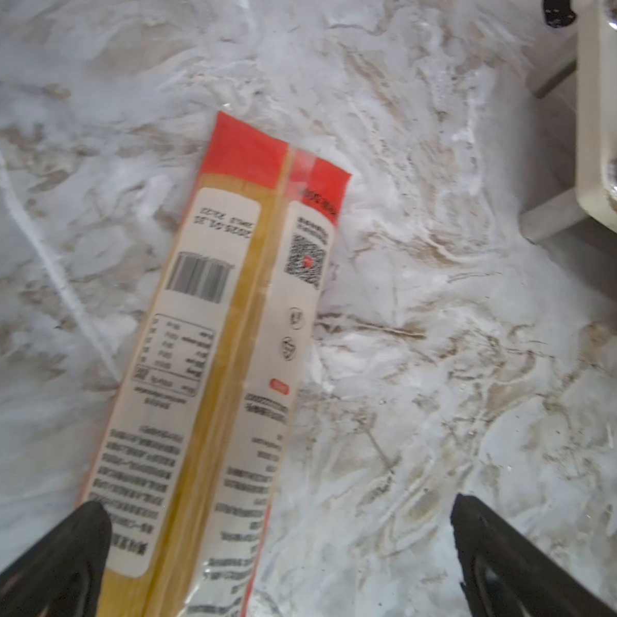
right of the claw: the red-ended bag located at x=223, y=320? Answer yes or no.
No.
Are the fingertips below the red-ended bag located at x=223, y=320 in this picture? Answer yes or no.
Yes.
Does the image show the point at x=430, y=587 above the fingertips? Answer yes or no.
No.
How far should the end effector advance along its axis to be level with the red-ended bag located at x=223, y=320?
Approximately 8.5cm.
